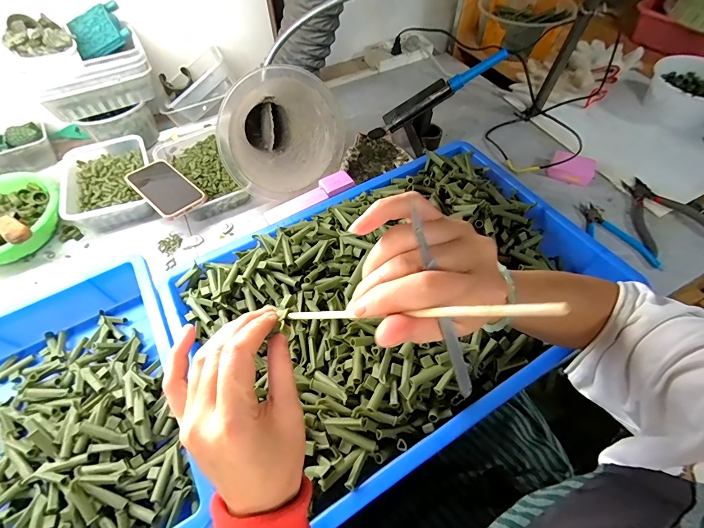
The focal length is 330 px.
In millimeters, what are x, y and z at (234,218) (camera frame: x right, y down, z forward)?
(-222, -86, 633)

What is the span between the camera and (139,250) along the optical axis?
23.57 inches

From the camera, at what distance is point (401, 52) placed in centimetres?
95.5

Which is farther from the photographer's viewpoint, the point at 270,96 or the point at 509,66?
the point at 509,66

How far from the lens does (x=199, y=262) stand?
1.604 feet

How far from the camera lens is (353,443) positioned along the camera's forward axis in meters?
0.346

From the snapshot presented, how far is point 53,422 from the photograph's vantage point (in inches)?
16.30

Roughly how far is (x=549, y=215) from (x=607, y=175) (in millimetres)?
261

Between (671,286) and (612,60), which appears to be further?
(612,60)

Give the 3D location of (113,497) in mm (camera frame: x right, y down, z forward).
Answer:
(-259, 253, 363)

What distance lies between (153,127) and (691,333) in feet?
3.129

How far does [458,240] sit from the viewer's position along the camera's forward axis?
0.657 feet

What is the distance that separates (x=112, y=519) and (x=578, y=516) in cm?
44.8

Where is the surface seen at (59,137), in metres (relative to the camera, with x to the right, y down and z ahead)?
(-0.680, -0.294, 0.776)

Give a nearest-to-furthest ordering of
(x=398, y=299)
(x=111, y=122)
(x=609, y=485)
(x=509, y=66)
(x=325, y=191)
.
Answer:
(x=398, y=299), (x=609, y=485), (x=325, y=191), (x=111, y=122), (x=509, y=66)

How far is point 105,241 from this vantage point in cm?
61.5

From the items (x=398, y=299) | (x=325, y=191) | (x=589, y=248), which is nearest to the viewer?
(x=398, y=299)

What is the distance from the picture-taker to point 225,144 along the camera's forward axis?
21.76 inches

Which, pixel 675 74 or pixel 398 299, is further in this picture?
pixel 675 74

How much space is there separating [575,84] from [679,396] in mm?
810

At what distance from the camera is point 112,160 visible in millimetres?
680

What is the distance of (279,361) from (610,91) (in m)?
0.950

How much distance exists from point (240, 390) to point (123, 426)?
30.9 cm
